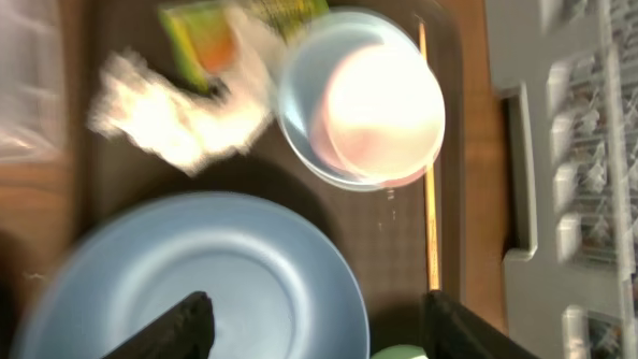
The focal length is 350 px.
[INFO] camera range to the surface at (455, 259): 30.9 cm
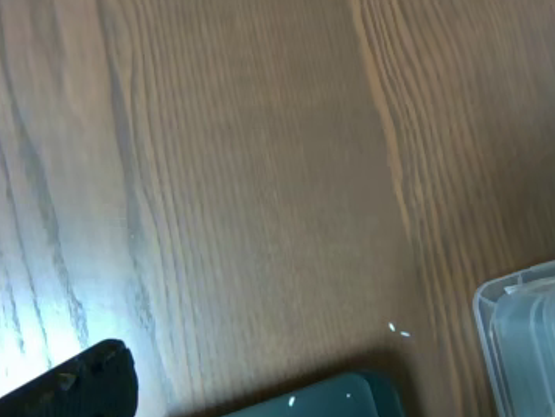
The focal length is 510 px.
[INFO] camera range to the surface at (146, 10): 40.0 cm
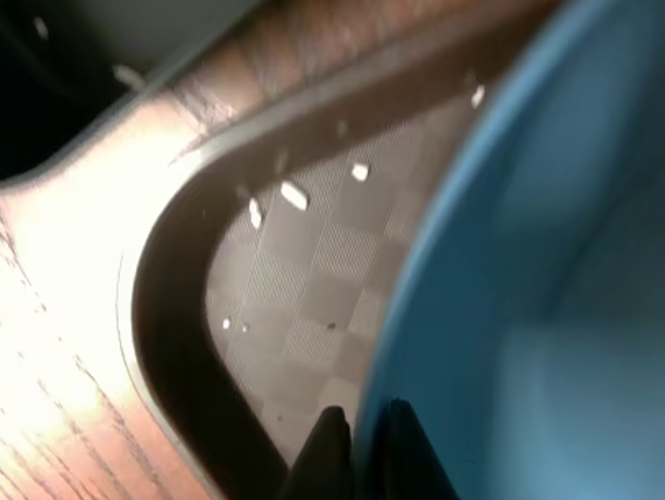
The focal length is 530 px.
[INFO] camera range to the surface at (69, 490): 14.8 cm
